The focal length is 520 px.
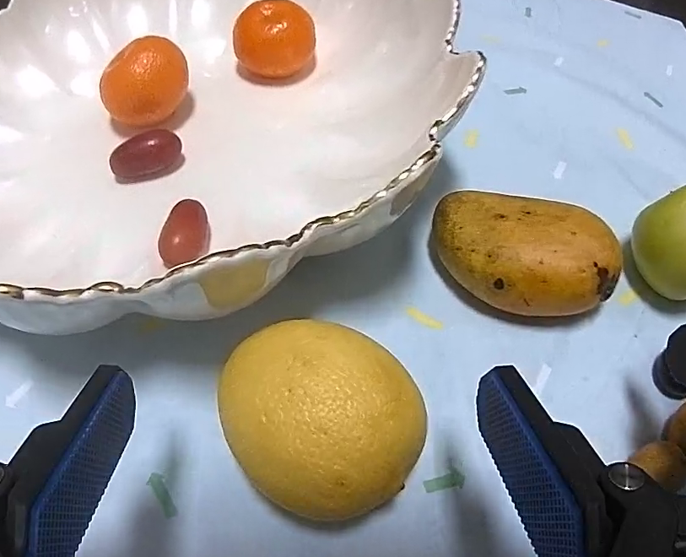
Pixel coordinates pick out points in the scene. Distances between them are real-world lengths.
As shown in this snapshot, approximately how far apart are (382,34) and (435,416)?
0.188m

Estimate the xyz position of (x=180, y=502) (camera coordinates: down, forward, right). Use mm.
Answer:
(72, 148, -50)

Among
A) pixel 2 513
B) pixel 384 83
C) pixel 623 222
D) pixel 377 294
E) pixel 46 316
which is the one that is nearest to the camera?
pixel 2 513

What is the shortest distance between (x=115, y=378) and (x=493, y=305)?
5.20 inches

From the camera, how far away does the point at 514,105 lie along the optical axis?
26.7 cm

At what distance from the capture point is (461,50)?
0.299 metres

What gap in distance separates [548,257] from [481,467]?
74 mm

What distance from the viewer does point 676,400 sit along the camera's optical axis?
168mm

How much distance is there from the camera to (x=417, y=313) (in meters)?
0.191

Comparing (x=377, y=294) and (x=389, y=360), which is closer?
(x=389, y=360)

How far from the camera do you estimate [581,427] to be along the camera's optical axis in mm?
165

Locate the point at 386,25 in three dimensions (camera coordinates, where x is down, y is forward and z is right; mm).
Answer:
(-128, 243, 24)

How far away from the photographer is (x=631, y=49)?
0.311m

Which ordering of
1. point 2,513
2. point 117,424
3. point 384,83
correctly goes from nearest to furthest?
1. point 2,513
2. point 117,424
3. point 384,83

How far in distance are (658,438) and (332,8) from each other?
266mm

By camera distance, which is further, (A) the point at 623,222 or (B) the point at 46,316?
(A) the point at 623,222

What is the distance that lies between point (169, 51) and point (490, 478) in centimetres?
22.6

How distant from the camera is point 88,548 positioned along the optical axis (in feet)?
0.442

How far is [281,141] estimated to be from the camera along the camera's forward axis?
236 millimetres

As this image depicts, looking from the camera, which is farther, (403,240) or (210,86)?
(210,86)

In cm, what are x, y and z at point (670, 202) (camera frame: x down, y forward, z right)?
(-2.7, 17.6, 13.1)

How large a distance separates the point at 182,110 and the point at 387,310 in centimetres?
15.2

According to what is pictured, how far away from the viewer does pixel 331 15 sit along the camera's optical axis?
10.50 inches
